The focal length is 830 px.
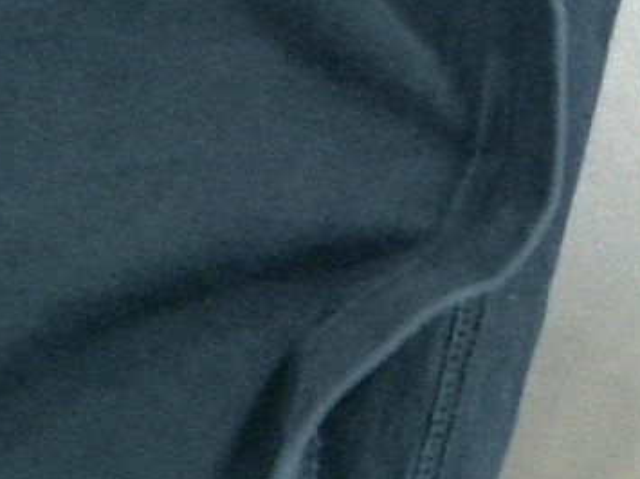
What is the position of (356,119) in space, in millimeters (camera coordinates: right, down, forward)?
(7, -22, 152)

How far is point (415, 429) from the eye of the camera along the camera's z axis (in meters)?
0.153

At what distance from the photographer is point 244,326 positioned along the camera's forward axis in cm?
14.8

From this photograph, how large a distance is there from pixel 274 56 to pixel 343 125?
1.8 centimetres

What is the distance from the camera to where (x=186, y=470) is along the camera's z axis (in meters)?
0.145

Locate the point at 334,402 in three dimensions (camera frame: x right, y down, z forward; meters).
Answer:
(0.003, 0.029, 0.151)

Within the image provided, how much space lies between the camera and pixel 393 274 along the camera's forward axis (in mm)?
148

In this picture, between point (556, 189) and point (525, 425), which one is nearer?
point (556, 189)

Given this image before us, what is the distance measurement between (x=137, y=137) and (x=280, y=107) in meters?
0.026

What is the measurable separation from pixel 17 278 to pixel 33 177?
0.059 feet

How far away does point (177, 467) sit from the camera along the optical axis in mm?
145

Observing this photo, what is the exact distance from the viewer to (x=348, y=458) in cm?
15.2

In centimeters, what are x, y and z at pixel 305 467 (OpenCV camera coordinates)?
(-0.3, 4.0, 14.9)

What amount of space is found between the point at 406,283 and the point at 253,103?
0.141ft

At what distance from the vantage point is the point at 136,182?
147 mm

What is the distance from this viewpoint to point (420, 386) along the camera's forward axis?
0.153m

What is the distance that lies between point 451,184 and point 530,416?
50mm

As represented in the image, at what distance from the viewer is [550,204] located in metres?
0.143

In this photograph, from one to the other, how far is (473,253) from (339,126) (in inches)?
1.30
